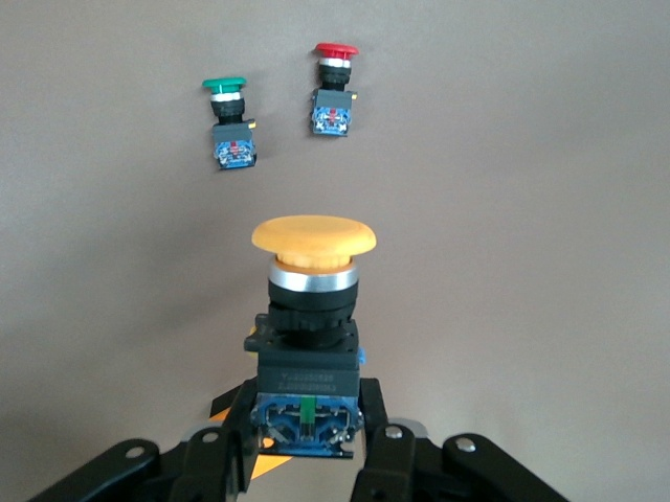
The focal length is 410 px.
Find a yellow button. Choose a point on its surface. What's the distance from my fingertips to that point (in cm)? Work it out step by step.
Where the fingertips would meet: pixel (310, 400), depth ≈ 16.4 cm
Yellow button: pixel (315, 243), depth ≈ 12.6 cm
Ahead = object depth − fingertip depth = 12.6 − 16.4 = -3.8 cm
Right of the fingertips ≈ 0.4 cm
Down from the fingertips ≈ -6.3 cm
Distance = √(ahead² + right² + down²) = √((-3.8)² + 0.4² + (-6.3)²) = 7.4 cm
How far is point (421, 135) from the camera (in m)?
0.413
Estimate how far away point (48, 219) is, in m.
0.386
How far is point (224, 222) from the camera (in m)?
0.413
